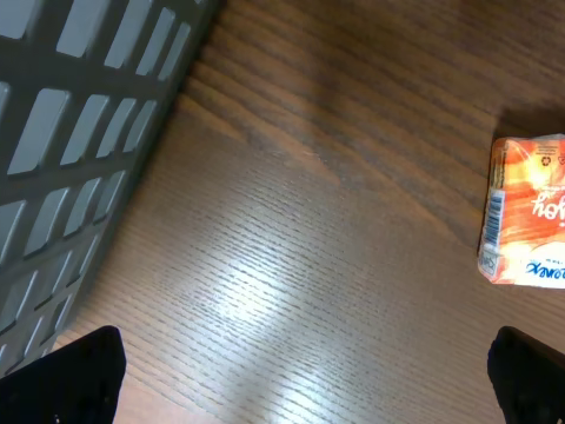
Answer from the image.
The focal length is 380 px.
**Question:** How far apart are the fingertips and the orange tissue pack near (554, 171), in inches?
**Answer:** 6.3

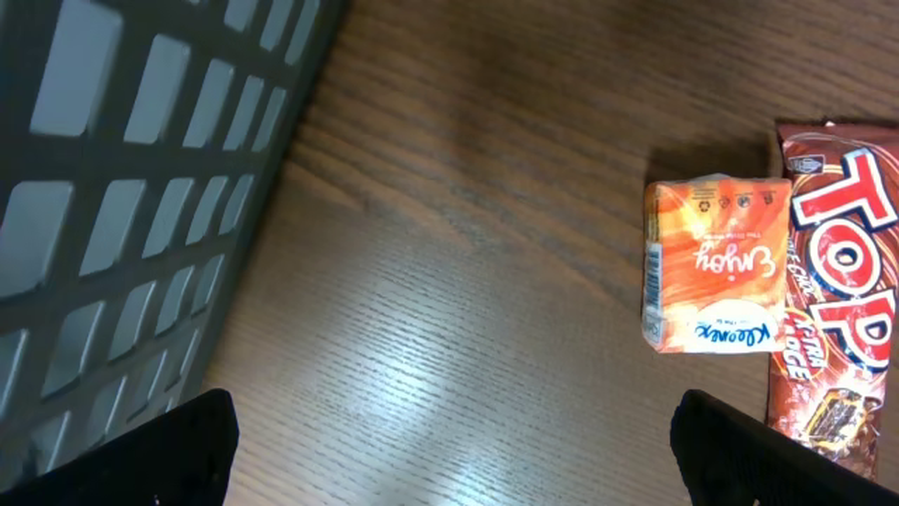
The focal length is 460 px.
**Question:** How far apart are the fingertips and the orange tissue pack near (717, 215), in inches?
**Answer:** 6.0

